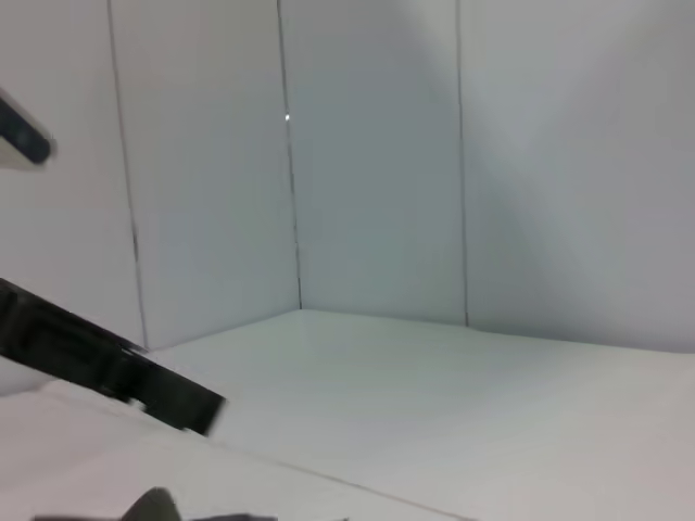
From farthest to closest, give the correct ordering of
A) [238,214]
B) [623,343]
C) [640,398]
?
[238,214] → [623,343] → [640,398]

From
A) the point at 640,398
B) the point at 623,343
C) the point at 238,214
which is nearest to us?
the point at 640,398

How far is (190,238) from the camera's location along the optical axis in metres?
1.114

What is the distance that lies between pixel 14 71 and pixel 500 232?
73.4 centimetres

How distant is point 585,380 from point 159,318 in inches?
26.04

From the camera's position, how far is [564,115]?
96.9cm

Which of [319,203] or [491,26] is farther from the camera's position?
[319,203]

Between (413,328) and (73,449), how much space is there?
0.609m

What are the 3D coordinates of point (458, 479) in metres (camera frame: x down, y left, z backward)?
(0.197, -0.095, -0.602)

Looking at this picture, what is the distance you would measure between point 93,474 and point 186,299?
0.481 m

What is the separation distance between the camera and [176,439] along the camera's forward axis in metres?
0.741

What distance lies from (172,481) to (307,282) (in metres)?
0.714

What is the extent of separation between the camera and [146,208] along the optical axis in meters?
1.041

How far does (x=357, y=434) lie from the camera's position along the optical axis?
71.7 cm

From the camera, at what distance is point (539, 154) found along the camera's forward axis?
100.1 cm

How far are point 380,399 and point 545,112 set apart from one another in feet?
1.627

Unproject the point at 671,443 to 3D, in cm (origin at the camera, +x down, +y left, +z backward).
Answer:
(17.6, -30.9, -64.6)

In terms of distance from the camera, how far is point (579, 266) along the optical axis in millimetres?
993

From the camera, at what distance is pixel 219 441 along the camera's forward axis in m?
0.729

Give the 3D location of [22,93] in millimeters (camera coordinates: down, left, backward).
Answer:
(-224, 440, -880)

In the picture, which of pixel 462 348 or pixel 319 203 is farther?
pixel 319 203

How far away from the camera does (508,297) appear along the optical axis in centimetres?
106.8
